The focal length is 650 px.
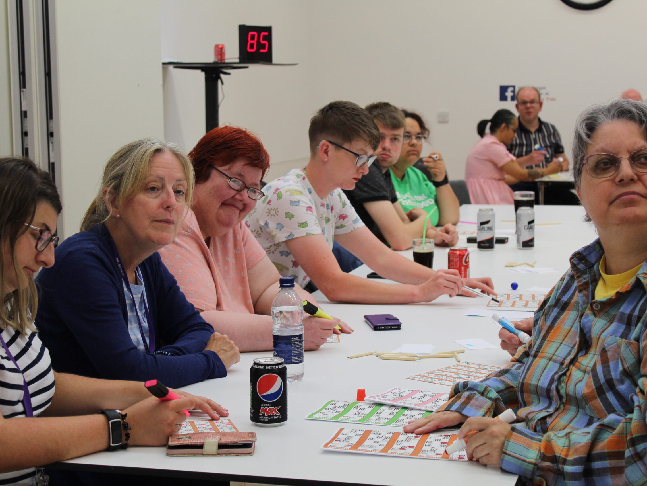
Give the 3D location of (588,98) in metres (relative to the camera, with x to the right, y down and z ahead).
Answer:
(2.93, -1.59, 7.18)

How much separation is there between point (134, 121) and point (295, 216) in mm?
1927

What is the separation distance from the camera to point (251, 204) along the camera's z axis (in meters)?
1.97

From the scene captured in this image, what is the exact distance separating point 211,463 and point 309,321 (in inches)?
26.5

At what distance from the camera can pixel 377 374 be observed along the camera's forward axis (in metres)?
1.57

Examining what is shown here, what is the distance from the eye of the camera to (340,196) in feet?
8.90

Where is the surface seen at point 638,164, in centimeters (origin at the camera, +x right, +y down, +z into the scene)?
(57, -14, 117)

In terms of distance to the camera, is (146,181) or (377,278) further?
(377,278)

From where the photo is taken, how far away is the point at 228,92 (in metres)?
5.39

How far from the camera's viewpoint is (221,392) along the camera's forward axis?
145cm

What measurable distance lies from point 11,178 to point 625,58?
7.29m

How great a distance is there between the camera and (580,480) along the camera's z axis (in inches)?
39.7

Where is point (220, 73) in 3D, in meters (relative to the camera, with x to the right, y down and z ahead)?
(-0.69, -1.13, 4.37)

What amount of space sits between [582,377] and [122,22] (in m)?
3.34

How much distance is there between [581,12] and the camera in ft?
23.4

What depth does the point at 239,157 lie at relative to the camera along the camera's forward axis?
192 centimetres

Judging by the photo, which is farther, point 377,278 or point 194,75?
point 194,75

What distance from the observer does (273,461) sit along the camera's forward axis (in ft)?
3.68

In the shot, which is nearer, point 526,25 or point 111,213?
point 111,213

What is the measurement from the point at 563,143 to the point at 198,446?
261 inches

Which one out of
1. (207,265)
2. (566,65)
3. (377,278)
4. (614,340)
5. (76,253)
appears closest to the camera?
(614,340)

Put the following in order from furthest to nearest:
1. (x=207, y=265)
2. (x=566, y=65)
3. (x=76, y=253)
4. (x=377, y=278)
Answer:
(x=566, y=65), (x=377, y=278), (x=207, y=265), (x=76, y=253)

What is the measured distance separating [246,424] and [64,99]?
2.56 meters
